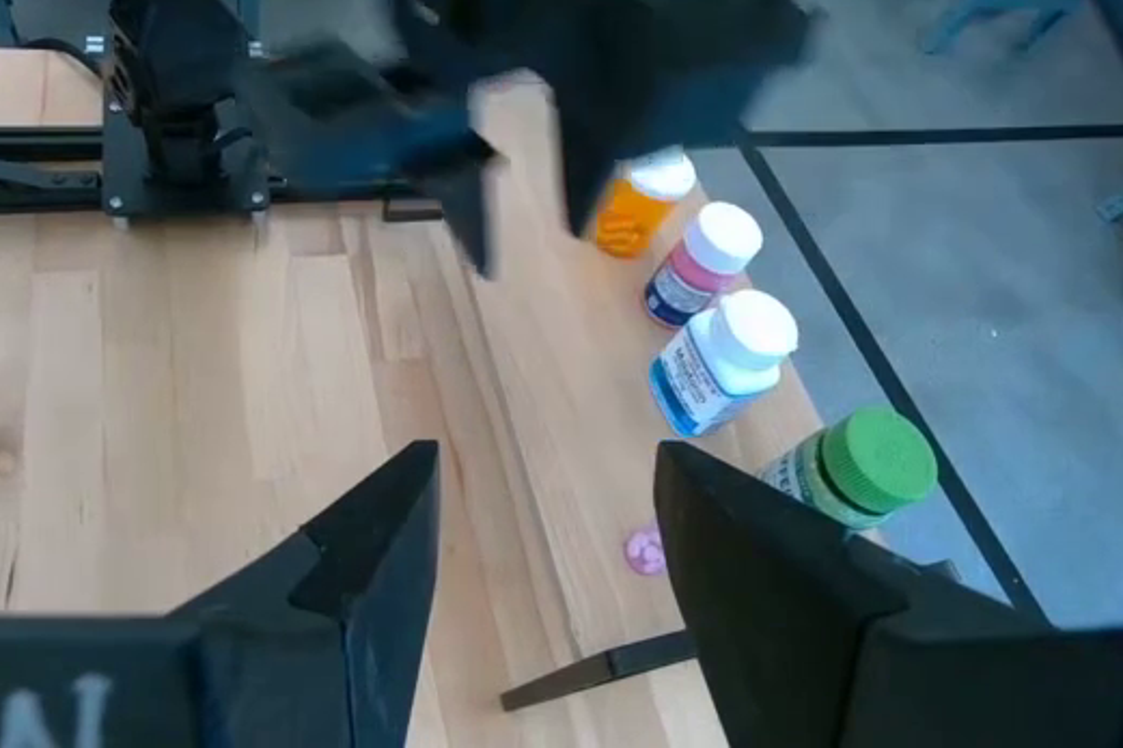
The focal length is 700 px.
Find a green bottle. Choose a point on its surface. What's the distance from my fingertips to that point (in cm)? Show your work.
Where the fingertips would meet: at (543, 472), depth ≈ 10.9 cm
Green bottle: at (856, 471), depth ≈ 29.4 cm
Forward = object depth - fingertip depth = 29.4 - 10.9 = 18.5 cm
Right of the fingertips ≈ 15.2 cm
Down from the fingertips ≈ 3.1 cm
Straight-line distance = √(forward² + right² + down²) = √(18.5² + 15.2² + 3.1²) = 24.1 cm
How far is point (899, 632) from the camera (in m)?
0.05
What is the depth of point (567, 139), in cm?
26.5
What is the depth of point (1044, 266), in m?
2.07
